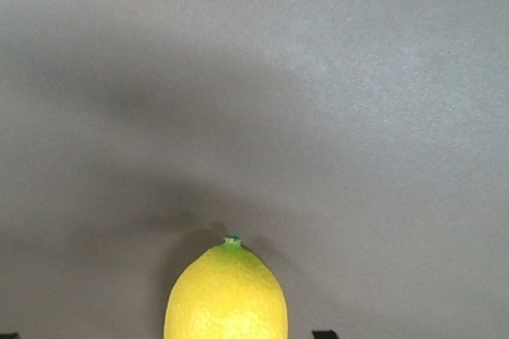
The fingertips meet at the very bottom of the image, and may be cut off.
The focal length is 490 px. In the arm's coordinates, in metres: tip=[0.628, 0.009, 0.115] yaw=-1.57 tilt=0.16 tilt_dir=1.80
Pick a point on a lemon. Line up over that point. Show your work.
Lemon: pixel (226, 310)
Where the gripper would land: (197, 265)
Gap right in the picture ≈ 0.015 m
Gap up in the picture ≈ -0.013 m
Picture right, in the arm's axes = (cos(yaw), sin(yaw)) = (cos(-1.57), sin(-1.57)) = (0.001, -1.000)
Picture up, in the arm's axes = (-sin(yaw), cos(yaw)) = (1.000, 0.001)
Move = gap right × picture right + gap up × picture up = 0.015 × (0.001, -1.000) + (-0.013) × (1.000, 0.001) = (-0.013, -0.015) m
Goal = tip + move = (0.628, 0.009) + (-0.013, -0.015) = (0.615, -0.006) m
Length of the move = √((-0.013)² + (-0.015)²) = 0.01985 m
Already lined up (within 0.02 m)? 0.01985 < 0.02, so yes
